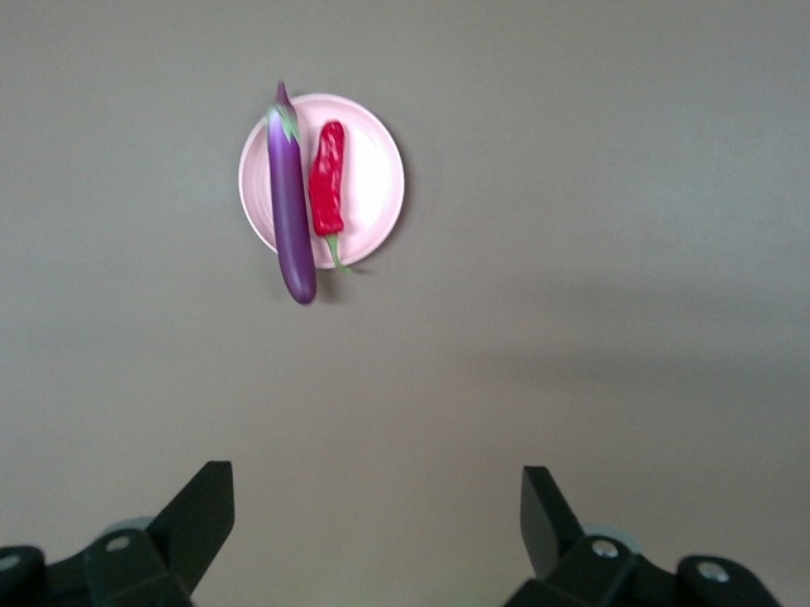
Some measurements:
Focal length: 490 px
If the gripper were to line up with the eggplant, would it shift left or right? Easy: left.
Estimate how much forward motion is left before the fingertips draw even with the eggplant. 39 centimeters.
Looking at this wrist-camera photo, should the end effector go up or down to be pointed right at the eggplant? In the picture, up.
